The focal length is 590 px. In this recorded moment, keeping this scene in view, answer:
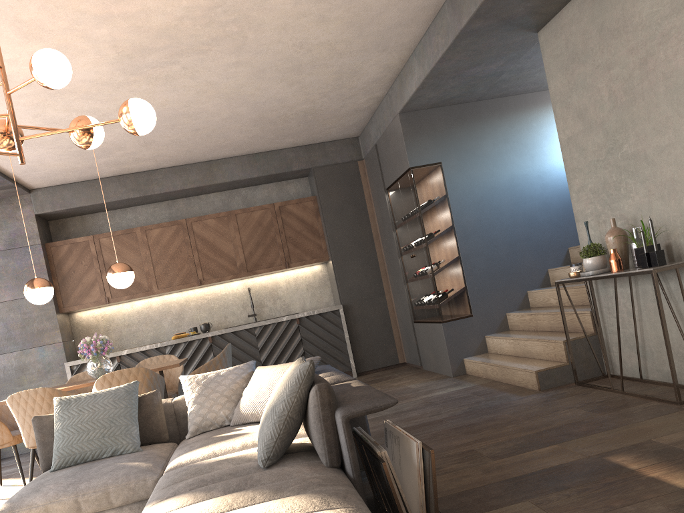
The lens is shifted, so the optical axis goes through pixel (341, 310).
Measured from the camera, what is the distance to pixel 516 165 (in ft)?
20.4

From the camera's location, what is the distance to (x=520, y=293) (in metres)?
6.20

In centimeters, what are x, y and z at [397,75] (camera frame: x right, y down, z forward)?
(54, -231, 579)

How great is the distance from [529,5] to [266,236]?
4.35 m

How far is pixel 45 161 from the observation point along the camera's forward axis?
242 inches

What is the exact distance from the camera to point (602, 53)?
398 centimetres

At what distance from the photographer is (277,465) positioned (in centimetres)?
253

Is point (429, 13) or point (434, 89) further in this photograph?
point (434, 89)

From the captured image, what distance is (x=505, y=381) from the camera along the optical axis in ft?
17.0

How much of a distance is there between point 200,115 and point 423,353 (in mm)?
3545

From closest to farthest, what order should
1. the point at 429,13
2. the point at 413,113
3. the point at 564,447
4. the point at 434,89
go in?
the point at 564,447, the point at 429,13, the point at 434,89, the point at 413,113

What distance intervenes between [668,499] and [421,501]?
37.3 inches

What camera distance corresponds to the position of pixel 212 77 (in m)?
4.94

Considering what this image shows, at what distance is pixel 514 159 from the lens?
6.22 metres

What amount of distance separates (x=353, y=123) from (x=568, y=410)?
14.9 feet

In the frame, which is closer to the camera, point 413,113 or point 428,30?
point 428,30

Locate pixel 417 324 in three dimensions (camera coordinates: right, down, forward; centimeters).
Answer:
(88, 16, 688)

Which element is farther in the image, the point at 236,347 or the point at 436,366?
the point at 236,347

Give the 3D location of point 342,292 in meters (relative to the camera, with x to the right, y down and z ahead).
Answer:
(0.00, -0.23, 7.61)

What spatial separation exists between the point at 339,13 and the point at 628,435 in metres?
3.42

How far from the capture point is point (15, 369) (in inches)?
274

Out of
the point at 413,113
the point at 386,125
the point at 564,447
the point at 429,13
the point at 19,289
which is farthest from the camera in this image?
the point at 19,289

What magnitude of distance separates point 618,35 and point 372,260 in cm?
427
